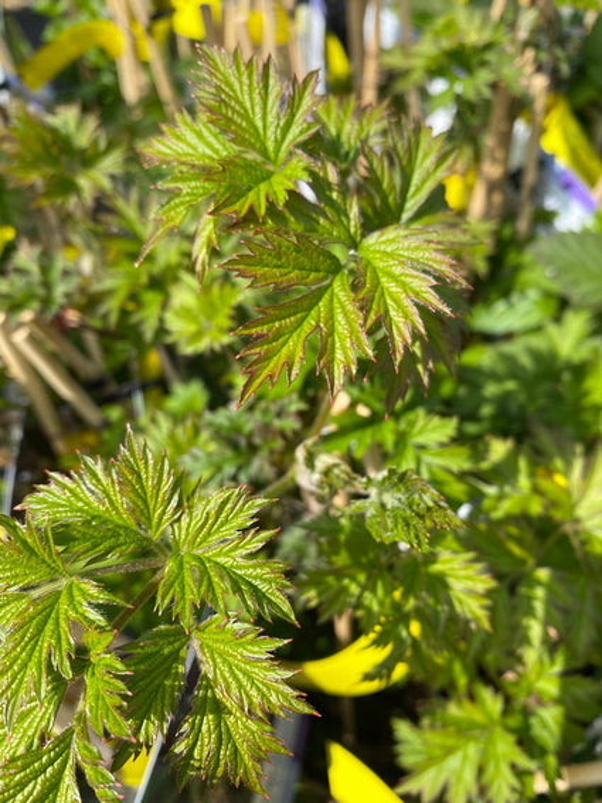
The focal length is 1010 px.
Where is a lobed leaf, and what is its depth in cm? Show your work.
Position in the image: (245, 669)
Opposite edges: (200, 625), (308, 713)
Apparent span = sqrt((308 - 200)^2 + (713 - 625)^2) = 139 px
Actual span: about 4.7 cm
Distance = focal length * actual span / apparent span = 1010 * 4.7 / 139 = 34.2 cm
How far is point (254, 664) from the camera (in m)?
0.34
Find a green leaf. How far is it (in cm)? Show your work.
Position in the image: (221, 561)
Opposite edges: (204, 499), (248, 612)
Apparent span = sqrt((248 - 204)^2 + (612 - 499)^2) = 121 px
Actual span: about 4.3 cm
Distance = focal length * actual span / apparent span = 1010 * 4.3 / 121 = 35.9 cm
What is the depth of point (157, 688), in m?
0.34
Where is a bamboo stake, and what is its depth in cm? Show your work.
Position in the image: (531, 155)
Opposite edges: (521, 238), (541, 72)
Apparent span = sqrt((541 - 521)^2 + (238 - 72)^2) = 167 px
Actual span: about 11.8 cm
Distance = focal length * actual span / apparent span = 1010 * 11.8 / 167 = 71.4 cm
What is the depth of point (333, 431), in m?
0.46
